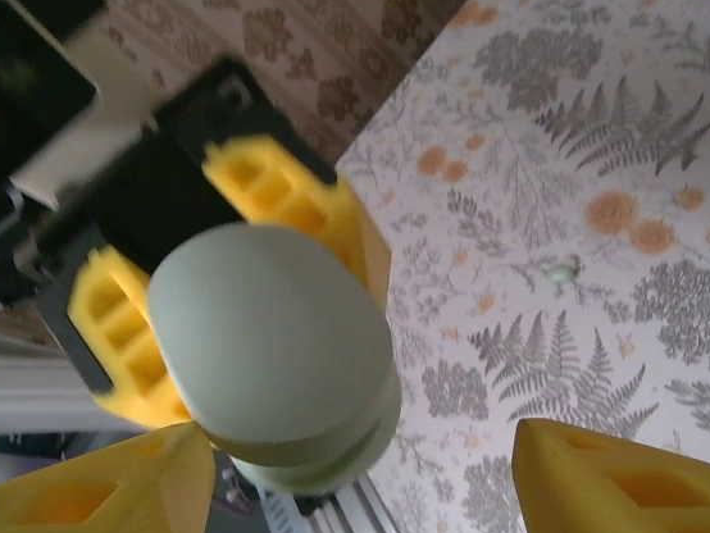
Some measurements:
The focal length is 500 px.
how far away is the spot at pixel column 426, row 464 from the camera in this shot
Report lengths in metres.
=> ~0.441 m
Camera-to-spot at pixel column 235, row 473 range in metres?
=> ~0.587 m
Is the spot at pixel column 154, row 387 nearer the camera than the spot at pixel column 522, row 71 is?
=> yes
Tell me the distance from the viewpoint to the spot at pixel column 199, row 276. Report lengths in metres.
=> ~0.107 m
the spot at pixel column 142, row 92 vs the spot at pixel column 544, row 92, which is further away
=> the spot at pixel column 544, row 92
How far are the spot at pixel column 426, row 464 and the spot at pixel column 142, row 92 from each other in metres?
=> ~0.386 m
